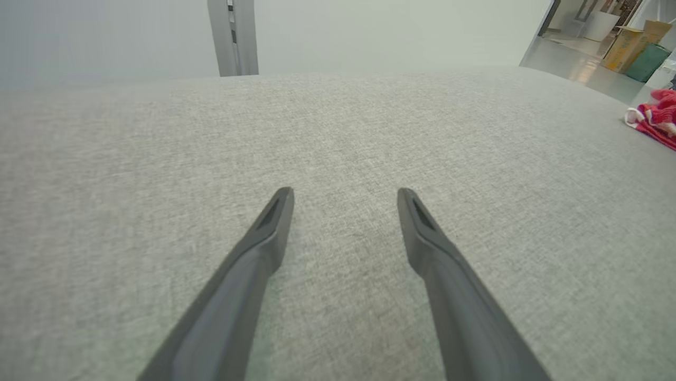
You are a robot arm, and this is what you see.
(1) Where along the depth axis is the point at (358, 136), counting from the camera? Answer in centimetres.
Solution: The depth is 17cm.
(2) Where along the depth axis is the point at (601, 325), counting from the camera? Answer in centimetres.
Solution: The depth is 9cm.
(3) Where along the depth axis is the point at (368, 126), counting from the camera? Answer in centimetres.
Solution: The depth is 18cm.
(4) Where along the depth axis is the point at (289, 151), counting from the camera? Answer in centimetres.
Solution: The depth is 15cm.
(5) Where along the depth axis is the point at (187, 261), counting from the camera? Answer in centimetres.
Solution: The depth is 9cm.
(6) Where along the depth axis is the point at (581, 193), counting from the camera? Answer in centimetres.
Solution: The depth is 15cm.
